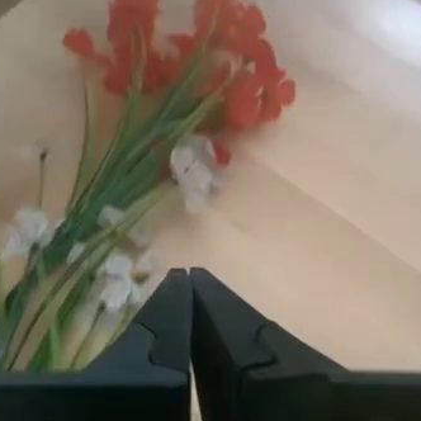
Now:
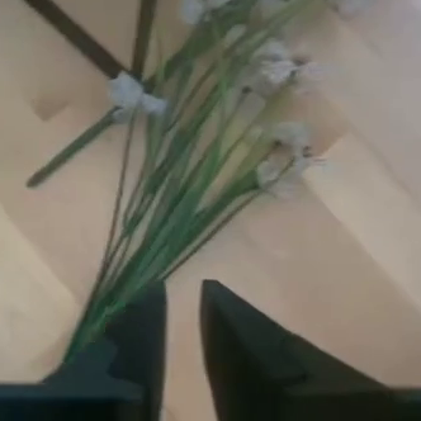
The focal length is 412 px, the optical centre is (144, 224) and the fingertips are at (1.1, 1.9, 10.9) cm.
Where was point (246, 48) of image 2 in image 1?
[92, 262]
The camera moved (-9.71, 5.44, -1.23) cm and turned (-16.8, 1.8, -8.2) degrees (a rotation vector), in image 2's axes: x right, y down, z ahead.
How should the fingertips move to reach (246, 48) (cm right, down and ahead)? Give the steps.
Match in image 1: (92, 262)
Lens distortion: small
Corrected for the turn = (92, 262) rotated by (16.8, -1.8, 8.2) degrees = (81, 131)
Parallax in x = 81 - 246 = -165 px
Pixels from centre = 81 - 144 = -63 px
Depth = (focal length * move right - pixels from centre * move ahead) / parallax = (412 * (-9.71) - (-63) * (-1.23)) / (-165) = (-4000.52 - 77.49) / (-165) = -4078.01 / (-165) = 24.7 cm
Right of the camera = (x - centre x) * depth / focal length = (246 - 144) * 24.7 / 412 = 6.1 cm
Down from the camera = (y - centre y) * depth / focal length = (48 - 224) * 24.7 / 412 = -10.6 cm
From the fingertips = (right, down, depth) - fingertips = (6.1, -10.6, 24.7) - (1.1, 1.9, 10.9) = (5.0, -12.5, 13.8) cm
If I closed now, would that point be between the fingertips? no
